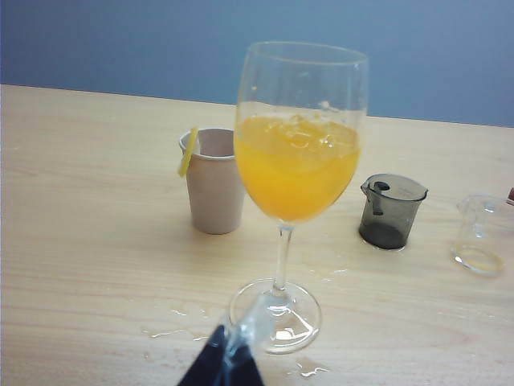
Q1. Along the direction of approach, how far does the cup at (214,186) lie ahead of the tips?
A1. Approx. 23.8 centimeters.

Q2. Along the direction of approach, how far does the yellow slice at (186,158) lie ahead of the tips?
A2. Approx. 23.1 centimeters.

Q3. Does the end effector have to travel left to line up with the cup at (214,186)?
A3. yes

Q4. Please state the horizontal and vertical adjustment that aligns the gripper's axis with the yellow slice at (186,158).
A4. Go 6.1 centimeters to the left and 4.9 centimeters down.

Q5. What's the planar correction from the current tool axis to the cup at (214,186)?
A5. To center the cup at (214,186) on the tool axis, the gripper moves 3.9 centimeters to the left and 8.1 centimeters down.

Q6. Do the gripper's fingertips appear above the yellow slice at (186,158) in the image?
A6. No.

